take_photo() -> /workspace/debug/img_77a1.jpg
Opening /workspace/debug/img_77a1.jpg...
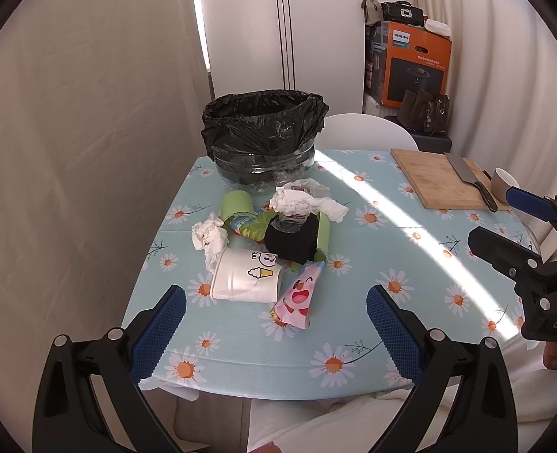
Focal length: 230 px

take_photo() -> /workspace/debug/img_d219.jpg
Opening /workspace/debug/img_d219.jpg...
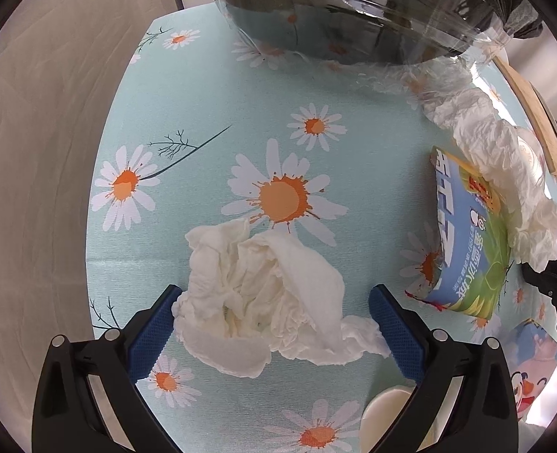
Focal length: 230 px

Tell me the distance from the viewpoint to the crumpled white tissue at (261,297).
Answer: 0.093 m
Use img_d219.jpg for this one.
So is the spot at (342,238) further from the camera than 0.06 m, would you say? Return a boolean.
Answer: true
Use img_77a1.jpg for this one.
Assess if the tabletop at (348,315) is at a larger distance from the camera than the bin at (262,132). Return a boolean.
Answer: false
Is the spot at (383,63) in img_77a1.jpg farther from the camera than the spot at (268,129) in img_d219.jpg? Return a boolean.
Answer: true
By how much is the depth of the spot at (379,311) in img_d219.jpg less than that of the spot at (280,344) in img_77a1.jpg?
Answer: 0.176 m
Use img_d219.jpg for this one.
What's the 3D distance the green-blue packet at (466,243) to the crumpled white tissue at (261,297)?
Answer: 0.097 m
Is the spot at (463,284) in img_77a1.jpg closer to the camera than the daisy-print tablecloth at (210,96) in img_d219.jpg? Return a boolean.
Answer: false
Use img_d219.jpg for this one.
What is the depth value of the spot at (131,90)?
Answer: 0.137 m
